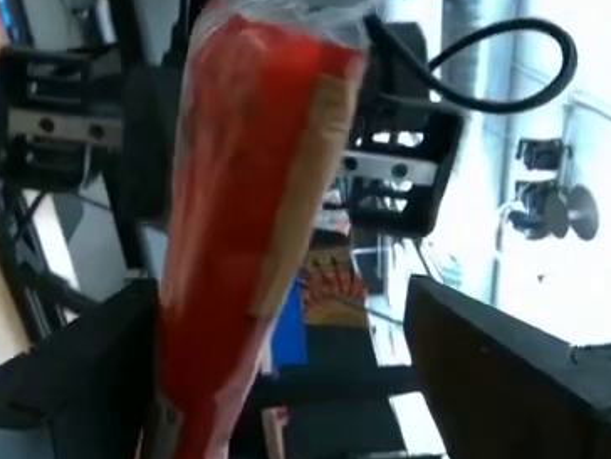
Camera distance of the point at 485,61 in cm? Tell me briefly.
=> Approximately 418.4cm.
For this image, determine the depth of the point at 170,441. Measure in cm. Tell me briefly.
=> About 9.0cm.
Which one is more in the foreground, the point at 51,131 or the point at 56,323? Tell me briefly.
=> The closer one is the point at 51,131.
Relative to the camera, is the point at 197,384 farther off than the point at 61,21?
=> no
